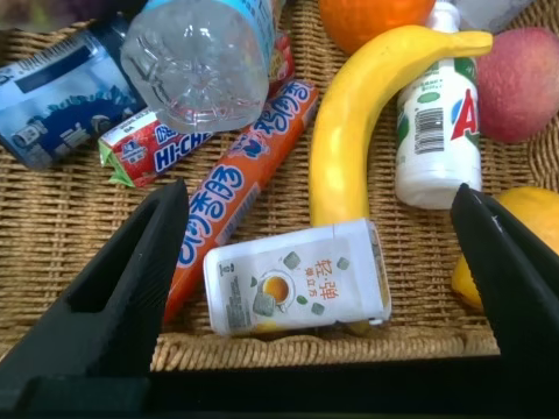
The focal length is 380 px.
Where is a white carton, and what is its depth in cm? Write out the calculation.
Position in the image: (295, 281)
Endpoints: (207, 300), (381, 269)
Size in pixels = √((381 − 207)² + (300 − 269)²) = 177 px
True size ≈ 7.9 cm
Depth = focal length × true size ÷ size in pixels = 380 × 7.9 ÷ 177 = 17.0 cm
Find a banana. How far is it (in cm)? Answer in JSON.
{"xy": [347, 128], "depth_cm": 21.4}
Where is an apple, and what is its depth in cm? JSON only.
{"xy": [523, 70], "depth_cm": 24.1}
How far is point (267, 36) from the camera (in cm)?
18.4
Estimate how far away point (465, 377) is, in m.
0.241
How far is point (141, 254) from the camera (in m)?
0.089
